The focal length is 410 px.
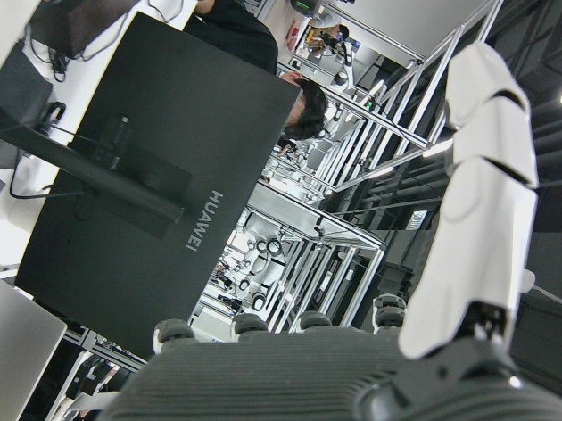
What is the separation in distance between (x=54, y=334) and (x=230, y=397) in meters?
0.85

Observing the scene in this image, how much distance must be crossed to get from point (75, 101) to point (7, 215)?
267 millimetres

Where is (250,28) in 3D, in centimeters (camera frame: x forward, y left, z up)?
(155.5, 11.5, 68.0)

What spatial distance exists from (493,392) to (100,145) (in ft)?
2.40

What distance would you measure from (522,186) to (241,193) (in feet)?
2.00

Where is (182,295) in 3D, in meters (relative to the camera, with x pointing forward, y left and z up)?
(0.702, 0.167, -0.145)

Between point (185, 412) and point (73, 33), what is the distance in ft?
2.19

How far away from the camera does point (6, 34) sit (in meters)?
0.48

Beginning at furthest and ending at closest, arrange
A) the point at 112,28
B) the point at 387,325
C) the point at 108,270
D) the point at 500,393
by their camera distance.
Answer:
the point at 112,28 > the point at 108,270 > the point at 387,325 > the point at 500,393

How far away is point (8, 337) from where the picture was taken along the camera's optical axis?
811mm

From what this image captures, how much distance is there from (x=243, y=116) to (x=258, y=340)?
0.61m

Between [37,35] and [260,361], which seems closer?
[260,361]

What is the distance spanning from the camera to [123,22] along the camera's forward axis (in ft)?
2.92

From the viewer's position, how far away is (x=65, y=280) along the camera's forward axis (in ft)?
2.37

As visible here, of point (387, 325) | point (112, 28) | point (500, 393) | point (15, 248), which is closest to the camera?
point (500, 393)

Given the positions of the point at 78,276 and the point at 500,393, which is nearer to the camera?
the point at 500,393

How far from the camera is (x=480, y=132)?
105 millimetres

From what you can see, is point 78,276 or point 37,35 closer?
point 37,35

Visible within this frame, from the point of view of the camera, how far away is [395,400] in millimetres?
90

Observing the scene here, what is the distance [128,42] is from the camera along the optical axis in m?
0.71

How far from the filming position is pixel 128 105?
703 mm

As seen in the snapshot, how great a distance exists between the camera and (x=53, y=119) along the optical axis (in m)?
0.78

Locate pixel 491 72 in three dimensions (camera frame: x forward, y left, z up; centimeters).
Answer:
(11.6, -5.9, 3.9)
